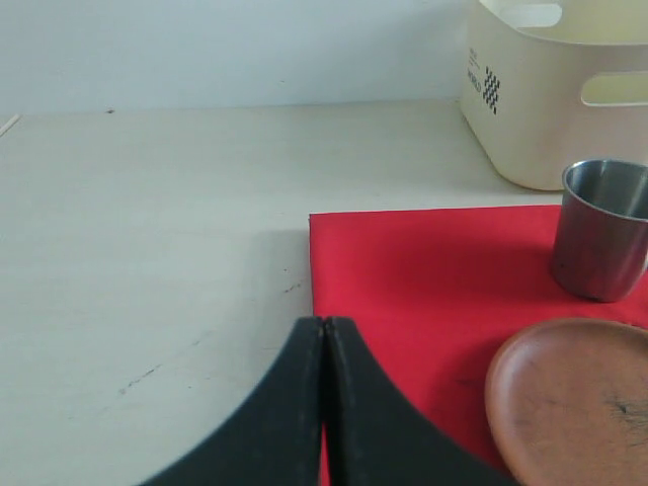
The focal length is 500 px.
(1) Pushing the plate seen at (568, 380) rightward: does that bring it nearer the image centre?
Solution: No.
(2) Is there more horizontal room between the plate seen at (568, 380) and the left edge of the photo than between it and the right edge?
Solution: Yes.
